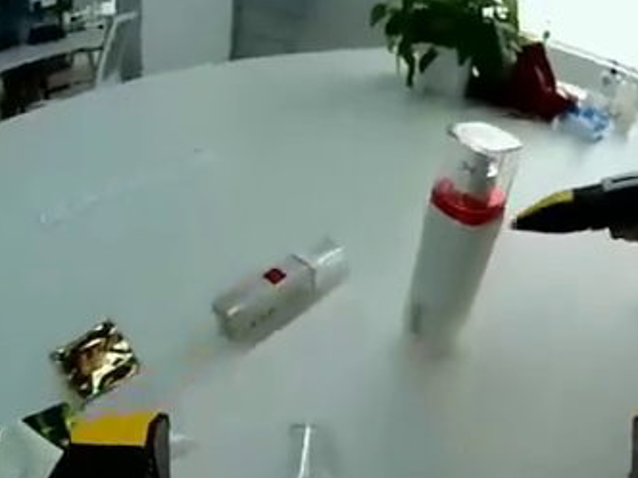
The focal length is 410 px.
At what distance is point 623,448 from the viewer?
20.1cm

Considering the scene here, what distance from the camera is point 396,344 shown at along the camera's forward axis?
0.297 metres

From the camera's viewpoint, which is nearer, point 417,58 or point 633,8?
point 417,58

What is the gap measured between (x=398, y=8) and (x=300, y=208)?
687mm

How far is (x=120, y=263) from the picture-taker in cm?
36.1

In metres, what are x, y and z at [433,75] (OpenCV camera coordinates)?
(0.260, -0.393, 0.887)

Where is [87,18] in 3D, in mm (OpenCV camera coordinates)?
(-2979, -2589, 3828)

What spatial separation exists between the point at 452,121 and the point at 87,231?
2.226 feet

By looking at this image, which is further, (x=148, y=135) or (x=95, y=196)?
(x=148, y=135)

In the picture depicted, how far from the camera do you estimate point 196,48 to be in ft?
8.774

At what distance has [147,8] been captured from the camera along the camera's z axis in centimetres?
222.4

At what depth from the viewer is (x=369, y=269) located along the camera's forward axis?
1.216 feet

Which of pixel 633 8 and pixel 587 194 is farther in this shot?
pixel 633 8

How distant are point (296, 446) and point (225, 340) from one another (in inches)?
4.44

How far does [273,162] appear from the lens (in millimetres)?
550

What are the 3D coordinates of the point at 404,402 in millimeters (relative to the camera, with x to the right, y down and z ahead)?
(54, 110, 254)

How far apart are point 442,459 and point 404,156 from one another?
461 mm

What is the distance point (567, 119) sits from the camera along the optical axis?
803 millimetres

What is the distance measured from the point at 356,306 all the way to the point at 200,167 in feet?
1.032

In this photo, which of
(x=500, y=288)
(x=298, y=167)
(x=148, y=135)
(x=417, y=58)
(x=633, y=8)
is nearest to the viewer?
(x=500, y=288)

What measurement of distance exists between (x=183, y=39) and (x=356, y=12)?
1.257 metres

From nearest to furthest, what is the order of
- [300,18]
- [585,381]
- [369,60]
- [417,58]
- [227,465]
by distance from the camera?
[227,465] → [585,381] → [417,58] → [369,60] → [300,18]

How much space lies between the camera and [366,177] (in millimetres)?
523
